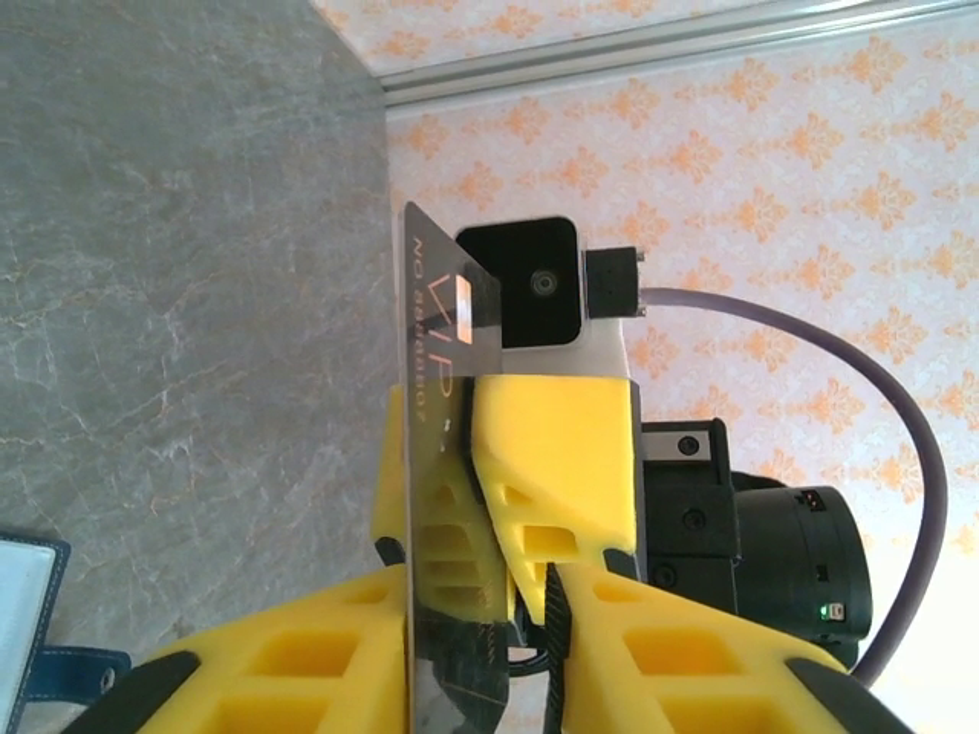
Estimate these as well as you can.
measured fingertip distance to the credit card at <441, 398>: 3.1 cm
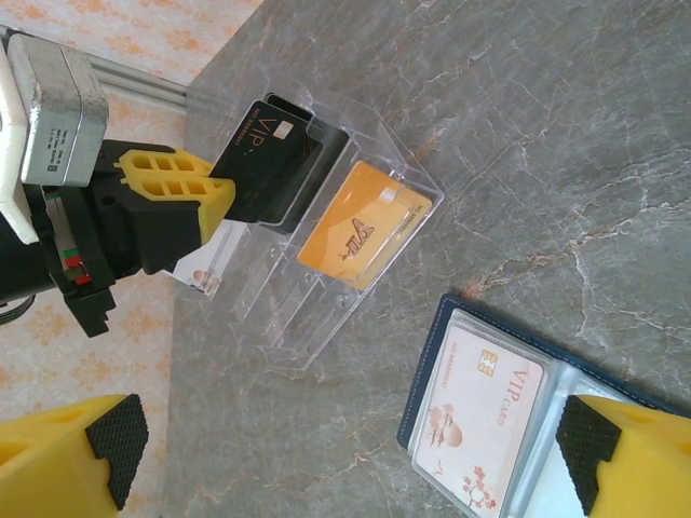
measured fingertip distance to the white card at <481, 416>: 14.6 cm
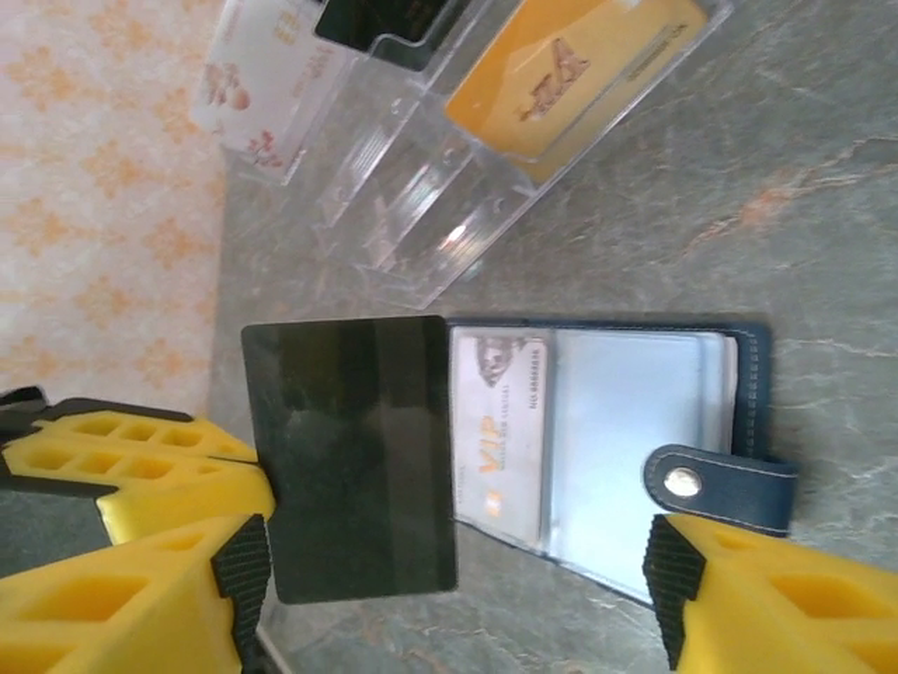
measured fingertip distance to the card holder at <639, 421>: 12.3 cm
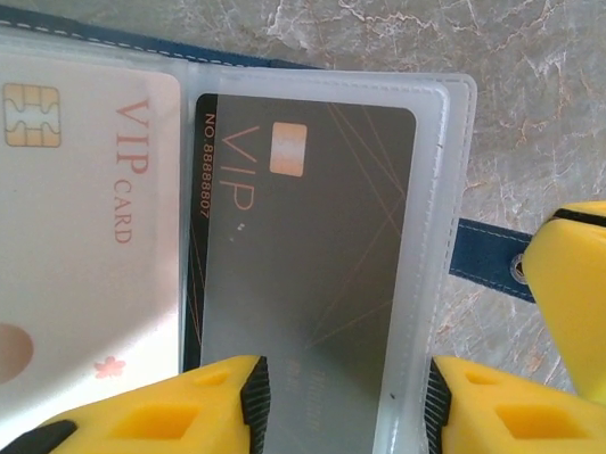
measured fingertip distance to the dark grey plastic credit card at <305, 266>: 2.4 cm
